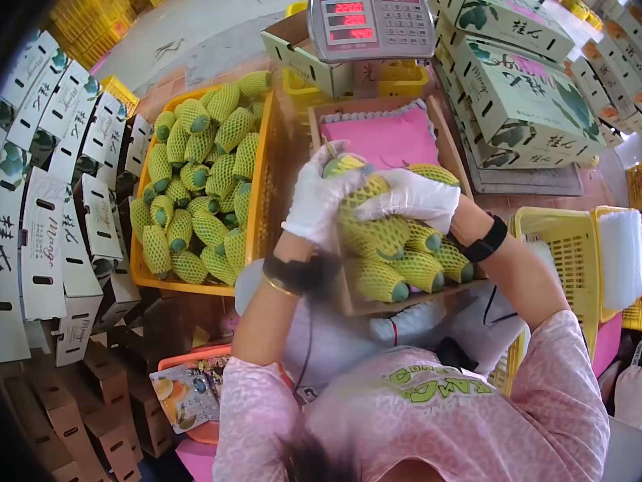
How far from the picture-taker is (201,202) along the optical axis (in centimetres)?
60.1

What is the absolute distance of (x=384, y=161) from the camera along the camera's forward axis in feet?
1.697

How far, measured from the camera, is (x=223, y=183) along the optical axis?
572 millimetres

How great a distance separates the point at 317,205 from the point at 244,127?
0.438 m

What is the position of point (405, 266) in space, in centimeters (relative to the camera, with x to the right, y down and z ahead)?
(14.8, 4.5, 41.4)

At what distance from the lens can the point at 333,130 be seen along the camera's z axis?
0.513 meters

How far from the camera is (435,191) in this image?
0.781ft

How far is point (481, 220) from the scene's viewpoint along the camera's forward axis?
224mm

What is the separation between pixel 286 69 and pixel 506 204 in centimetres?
91.8

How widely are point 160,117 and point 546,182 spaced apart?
1.278 m

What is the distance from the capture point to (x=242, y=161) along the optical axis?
56.8 cm

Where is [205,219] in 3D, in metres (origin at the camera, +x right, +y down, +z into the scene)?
(-0.289, -0.053, 0.566)

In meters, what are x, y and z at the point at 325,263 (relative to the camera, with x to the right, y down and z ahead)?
(0.005, 0.027, 0.305)

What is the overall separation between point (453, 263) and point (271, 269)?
12.85 inches

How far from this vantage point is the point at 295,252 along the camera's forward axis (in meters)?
0.268

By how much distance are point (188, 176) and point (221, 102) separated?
0.204 m

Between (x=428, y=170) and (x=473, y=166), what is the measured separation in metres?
0.286

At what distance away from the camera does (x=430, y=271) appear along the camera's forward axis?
0.393m
